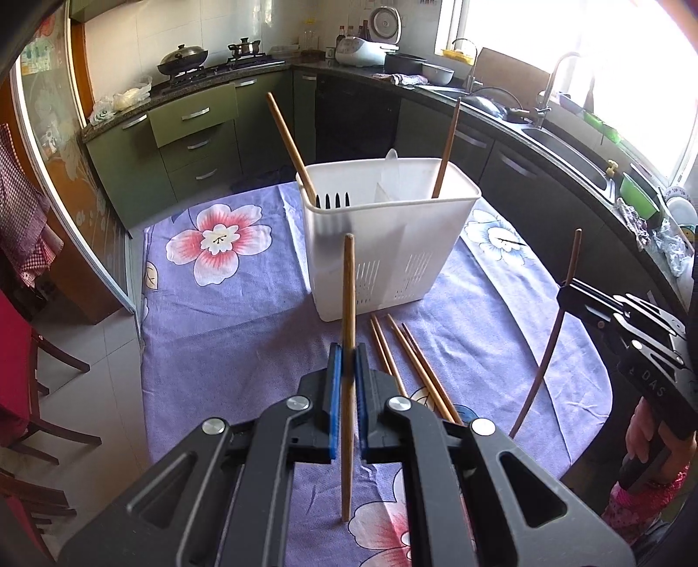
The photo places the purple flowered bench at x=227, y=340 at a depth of 270 millimetres.
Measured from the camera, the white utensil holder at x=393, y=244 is 209 millimetres away.
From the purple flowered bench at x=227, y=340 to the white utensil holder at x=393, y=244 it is 200 millimetres.
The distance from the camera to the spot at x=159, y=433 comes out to 197 millimetres.
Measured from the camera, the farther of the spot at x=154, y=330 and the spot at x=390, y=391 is the spot at x=154, y=330.
